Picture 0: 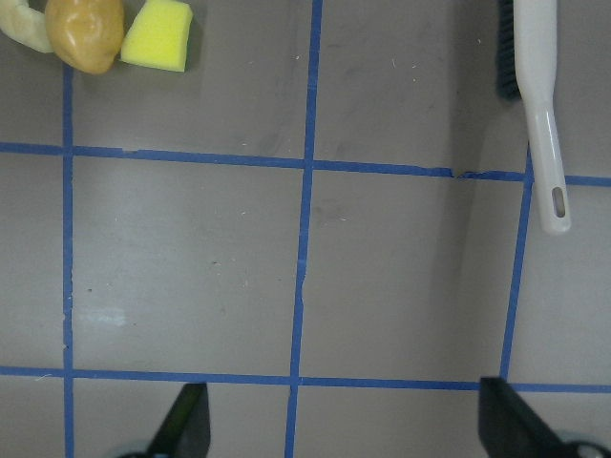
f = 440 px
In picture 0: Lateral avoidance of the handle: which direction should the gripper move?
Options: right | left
left
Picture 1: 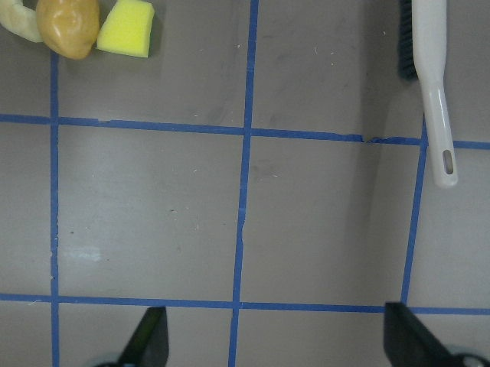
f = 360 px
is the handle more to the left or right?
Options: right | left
right
